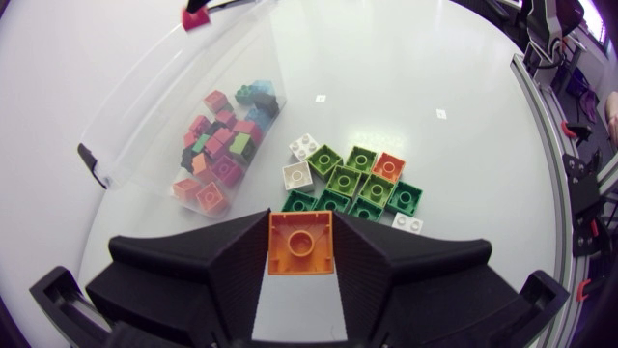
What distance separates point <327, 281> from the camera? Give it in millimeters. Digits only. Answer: 204
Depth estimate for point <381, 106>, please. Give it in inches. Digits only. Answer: 12.2
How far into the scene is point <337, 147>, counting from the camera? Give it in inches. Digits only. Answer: 11.4
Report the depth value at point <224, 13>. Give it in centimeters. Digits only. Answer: 26.3
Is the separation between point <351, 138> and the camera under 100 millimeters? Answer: No.
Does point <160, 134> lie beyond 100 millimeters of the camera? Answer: Yes.
